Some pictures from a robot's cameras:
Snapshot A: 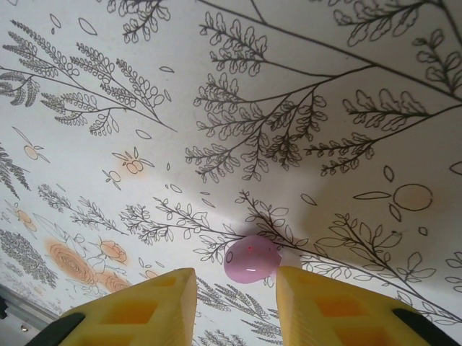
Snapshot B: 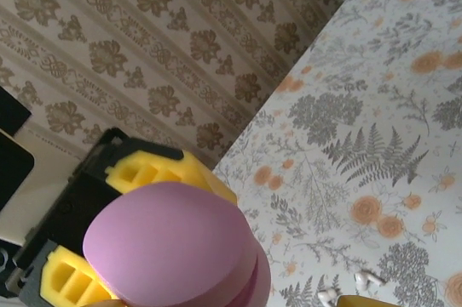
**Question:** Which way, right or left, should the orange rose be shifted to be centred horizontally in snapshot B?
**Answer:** left

